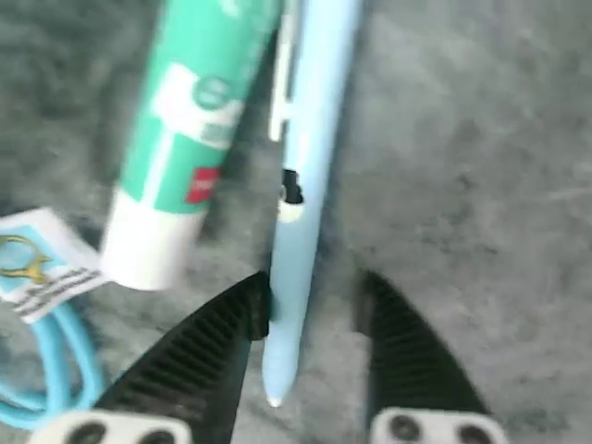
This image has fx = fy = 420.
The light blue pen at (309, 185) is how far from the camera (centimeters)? About 9.7 centimeters
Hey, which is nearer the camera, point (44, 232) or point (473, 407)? Point (473, 407)
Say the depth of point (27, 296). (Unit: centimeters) About 11.6 centimeters
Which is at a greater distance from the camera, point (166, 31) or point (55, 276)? Point (55, 276)
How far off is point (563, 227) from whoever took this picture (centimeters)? About 10.9 centimeters
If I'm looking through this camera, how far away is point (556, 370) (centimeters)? About 13.0 centimeters
